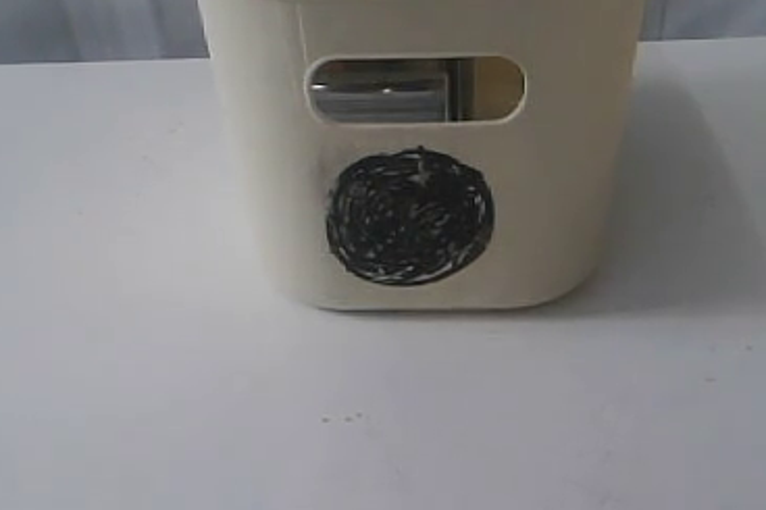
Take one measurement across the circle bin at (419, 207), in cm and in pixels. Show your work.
True size: about 15.7 cm
Edge pixels: (221, 102), (627, 102)
Size in pixels = 627 - 221 = 406 px
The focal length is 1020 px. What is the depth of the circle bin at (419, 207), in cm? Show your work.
Distance = focal length * true size / size in pixels = 1020 * 15.7 / 406 = 39.4 cm
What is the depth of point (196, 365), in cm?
41.9
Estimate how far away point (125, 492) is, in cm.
35.8
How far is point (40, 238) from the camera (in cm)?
51.2
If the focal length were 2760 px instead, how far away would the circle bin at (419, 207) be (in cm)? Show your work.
Distance = focal length * true size / size in pixels = 2760 * 15.7 / 406 = 106.7 cm
